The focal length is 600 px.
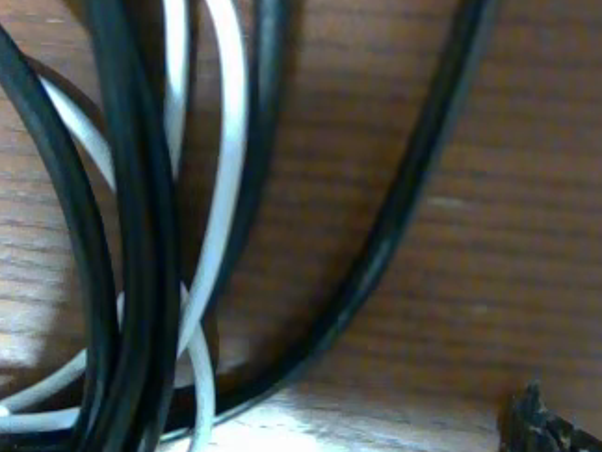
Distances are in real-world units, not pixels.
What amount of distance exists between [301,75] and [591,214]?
0.048 metres

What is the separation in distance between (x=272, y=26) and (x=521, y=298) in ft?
0.181

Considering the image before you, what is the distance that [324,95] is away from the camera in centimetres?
9.1

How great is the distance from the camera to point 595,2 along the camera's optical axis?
0.089 metres

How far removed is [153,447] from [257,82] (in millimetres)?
60

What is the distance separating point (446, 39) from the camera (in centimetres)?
9.0

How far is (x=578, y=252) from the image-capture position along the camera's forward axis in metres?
0.094

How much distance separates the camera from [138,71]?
0.084 metres

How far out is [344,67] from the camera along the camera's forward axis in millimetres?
91

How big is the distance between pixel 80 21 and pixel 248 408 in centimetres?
6.6

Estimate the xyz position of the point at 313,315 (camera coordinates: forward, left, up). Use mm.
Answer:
(97, -2, -14)

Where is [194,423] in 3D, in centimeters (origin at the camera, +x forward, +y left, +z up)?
(9.7, 1.8, -3.3)

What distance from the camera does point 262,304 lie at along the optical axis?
0.316 feet

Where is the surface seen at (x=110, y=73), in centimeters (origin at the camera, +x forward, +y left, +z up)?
(8.3, 2.6, 2.1)

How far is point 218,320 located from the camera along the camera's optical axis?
3.81 inches

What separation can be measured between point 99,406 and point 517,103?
3.07 inches

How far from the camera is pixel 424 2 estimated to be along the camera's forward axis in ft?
0.293

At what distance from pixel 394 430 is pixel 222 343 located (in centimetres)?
3.2
